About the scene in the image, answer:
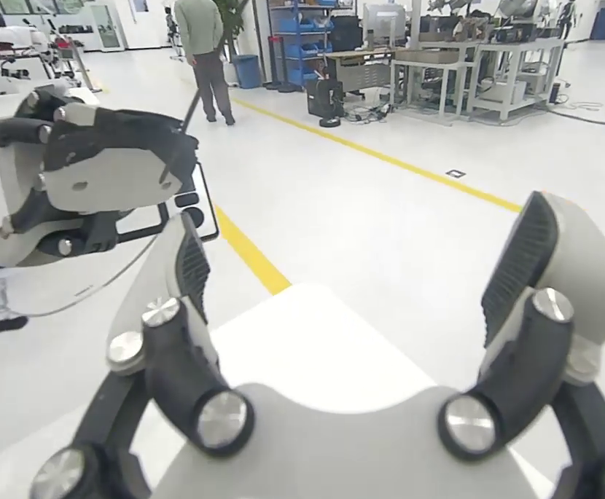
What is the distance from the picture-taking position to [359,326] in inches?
21.52

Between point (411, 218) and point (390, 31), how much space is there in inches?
115.31

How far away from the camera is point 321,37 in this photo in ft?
13.569

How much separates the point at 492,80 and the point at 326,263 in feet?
10.237

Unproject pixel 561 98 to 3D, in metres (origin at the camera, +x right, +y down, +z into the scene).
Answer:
(3.406, -1.953, 3.544)

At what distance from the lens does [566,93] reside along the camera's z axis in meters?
3.757

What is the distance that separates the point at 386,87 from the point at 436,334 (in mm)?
3844

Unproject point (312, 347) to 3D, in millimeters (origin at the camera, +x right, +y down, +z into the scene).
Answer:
(20, 142, 525)

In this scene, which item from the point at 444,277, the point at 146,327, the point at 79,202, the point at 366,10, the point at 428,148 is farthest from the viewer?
the point at 366,10

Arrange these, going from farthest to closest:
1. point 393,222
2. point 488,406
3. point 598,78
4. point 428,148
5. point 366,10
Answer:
1. point 598,78
2. point 366,10
3. point 428,148
4. point 393,222
5. point 488,406

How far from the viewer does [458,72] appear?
123.95 inches

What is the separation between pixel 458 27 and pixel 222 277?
369.7 cm

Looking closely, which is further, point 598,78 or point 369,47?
point 598,78

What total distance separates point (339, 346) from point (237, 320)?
17.7 cm

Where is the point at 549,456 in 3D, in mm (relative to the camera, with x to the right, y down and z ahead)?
(718, 588, 964)

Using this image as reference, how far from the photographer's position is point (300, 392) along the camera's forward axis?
473 millimetres

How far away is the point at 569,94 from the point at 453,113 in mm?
2026

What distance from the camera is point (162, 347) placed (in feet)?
0.265

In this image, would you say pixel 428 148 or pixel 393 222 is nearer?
pixel 393 222

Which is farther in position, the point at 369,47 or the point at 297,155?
the point at 369,47

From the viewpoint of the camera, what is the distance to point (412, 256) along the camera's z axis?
1657 mm

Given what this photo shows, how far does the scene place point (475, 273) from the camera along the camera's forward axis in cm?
151.8

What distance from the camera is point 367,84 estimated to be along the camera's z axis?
3798 mm
